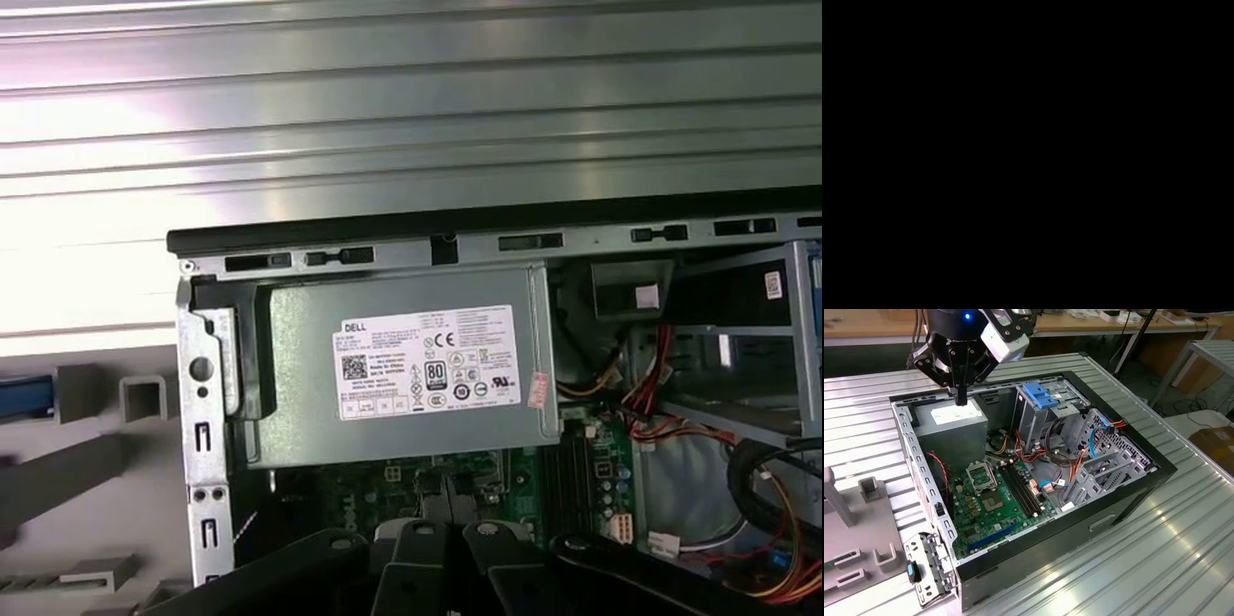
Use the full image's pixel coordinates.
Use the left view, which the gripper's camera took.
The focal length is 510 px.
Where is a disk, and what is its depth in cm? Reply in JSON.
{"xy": [26, 394], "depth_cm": 30.3}
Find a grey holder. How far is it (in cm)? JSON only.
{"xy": [143, 399], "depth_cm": 33.7}
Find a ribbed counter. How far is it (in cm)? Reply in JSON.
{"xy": [411, 116], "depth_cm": 37.6}
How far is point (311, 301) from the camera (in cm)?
21.4
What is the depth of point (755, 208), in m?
0.211
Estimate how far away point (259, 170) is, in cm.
37.3
